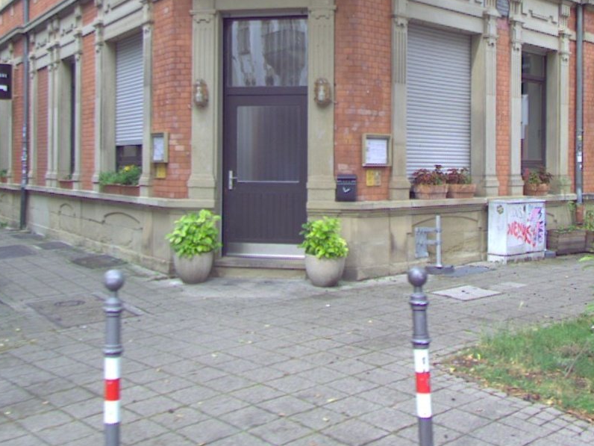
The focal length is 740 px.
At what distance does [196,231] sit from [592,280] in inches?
199

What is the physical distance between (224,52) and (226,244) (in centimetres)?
248

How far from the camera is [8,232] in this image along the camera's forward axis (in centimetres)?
1586

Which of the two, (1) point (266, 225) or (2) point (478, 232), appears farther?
(2) point (478, 232)

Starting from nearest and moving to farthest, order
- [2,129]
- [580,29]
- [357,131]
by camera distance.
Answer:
1. [357,131]
2. [580,29]
3. [2,129]

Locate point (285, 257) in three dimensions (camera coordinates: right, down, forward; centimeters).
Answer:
(-16, 43, 983)

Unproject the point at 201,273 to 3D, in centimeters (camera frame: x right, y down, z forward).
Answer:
(-120, 59, 927)

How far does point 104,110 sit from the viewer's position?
12.0m

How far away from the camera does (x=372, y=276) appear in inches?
377

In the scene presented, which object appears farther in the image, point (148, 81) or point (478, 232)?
point (478, 232)

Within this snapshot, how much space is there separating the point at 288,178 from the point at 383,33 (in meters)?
2.22

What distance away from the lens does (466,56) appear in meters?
11.2

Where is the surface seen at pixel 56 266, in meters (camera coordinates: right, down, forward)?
(-3.55, 0.60, 10.97)

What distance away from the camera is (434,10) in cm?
1024

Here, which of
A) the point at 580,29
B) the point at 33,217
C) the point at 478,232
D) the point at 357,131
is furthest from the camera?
the point at 33,217

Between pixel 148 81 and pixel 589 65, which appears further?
pixel 589 65

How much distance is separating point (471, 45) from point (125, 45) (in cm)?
544

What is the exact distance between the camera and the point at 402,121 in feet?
32.2

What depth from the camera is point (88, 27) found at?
12.5 meters

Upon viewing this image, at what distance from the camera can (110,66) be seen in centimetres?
1201

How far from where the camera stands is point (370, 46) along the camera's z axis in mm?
9371

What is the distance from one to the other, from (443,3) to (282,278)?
4399 mm

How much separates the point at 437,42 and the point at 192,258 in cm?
470
